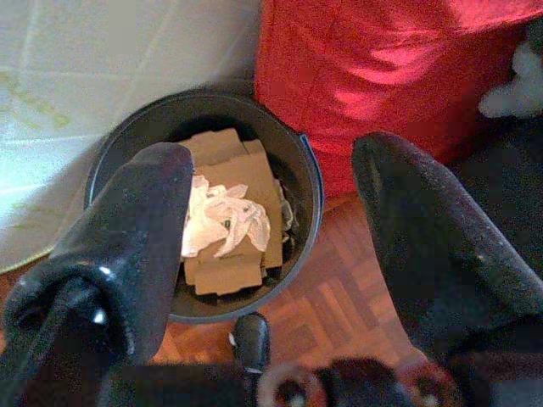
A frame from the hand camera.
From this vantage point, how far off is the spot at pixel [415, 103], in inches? 13 inches
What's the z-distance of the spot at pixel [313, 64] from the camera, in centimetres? 27 centimetres
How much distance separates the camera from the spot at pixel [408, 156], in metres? 0.08 metres
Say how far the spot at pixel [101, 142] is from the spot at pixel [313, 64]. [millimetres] 269 millimetres
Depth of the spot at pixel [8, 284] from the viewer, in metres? 0.60 metres
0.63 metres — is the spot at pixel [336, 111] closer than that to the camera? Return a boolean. true
